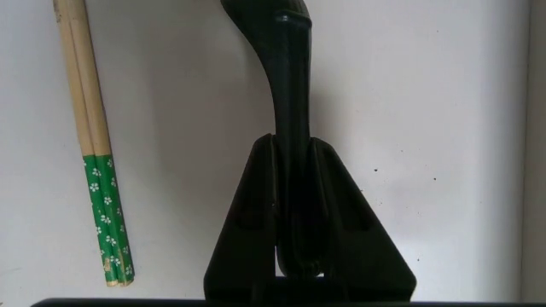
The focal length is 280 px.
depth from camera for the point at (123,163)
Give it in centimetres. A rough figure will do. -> 17 cm
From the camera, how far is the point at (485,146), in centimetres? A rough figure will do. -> 17 cm
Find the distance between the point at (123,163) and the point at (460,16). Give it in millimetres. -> 216 mm
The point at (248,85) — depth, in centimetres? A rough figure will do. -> 16 cm
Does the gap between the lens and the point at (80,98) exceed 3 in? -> yes
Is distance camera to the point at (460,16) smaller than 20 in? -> yes
